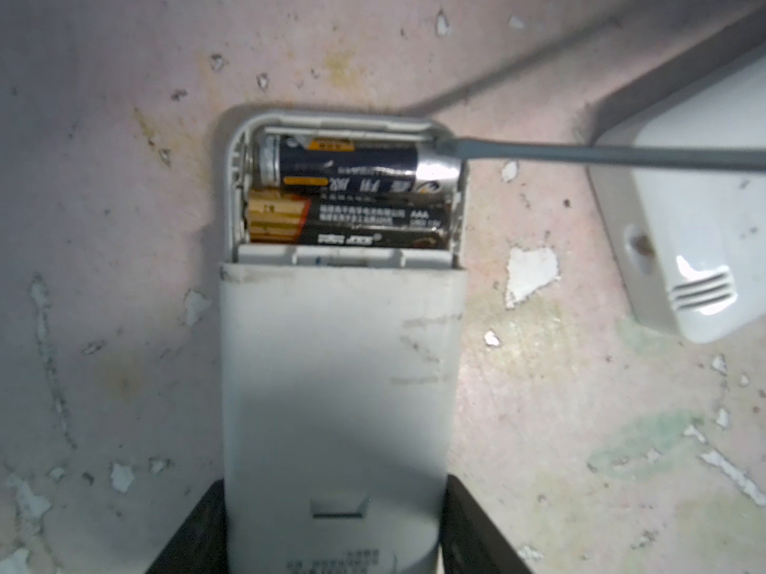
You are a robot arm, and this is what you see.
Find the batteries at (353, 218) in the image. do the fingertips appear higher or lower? lower
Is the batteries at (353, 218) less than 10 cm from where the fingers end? yep
